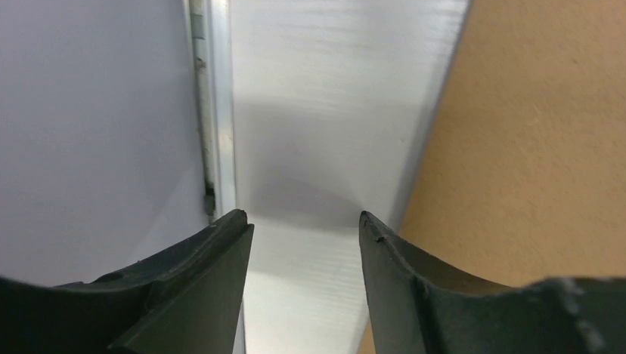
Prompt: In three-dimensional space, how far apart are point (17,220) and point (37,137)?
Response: 2.7 cm.

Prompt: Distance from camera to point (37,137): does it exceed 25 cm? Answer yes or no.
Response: No.

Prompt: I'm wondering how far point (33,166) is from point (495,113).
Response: 15.9 cm.

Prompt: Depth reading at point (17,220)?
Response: 10.2 cm.

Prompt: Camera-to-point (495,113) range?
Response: 11.8 cm.

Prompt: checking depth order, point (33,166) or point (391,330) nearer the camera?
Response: Point (391,330).

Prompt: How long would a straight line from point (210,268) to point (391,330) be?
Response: 5.1 cm.

